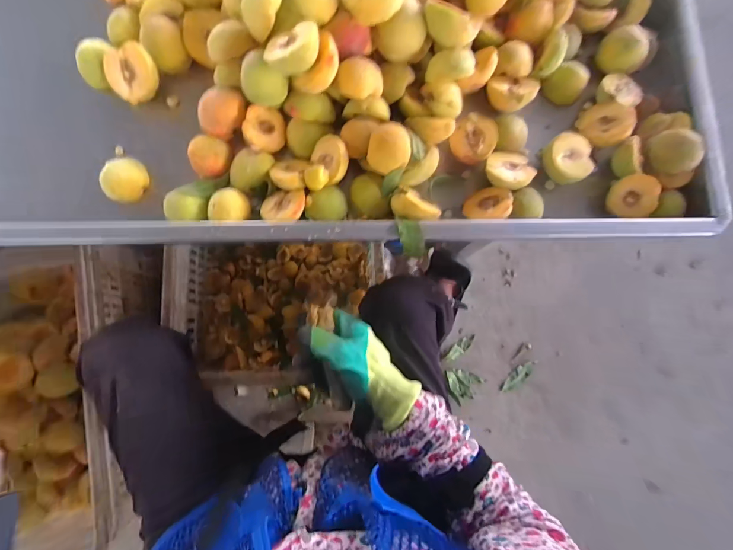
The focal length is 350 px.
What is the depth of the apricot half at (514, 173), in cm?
45.5
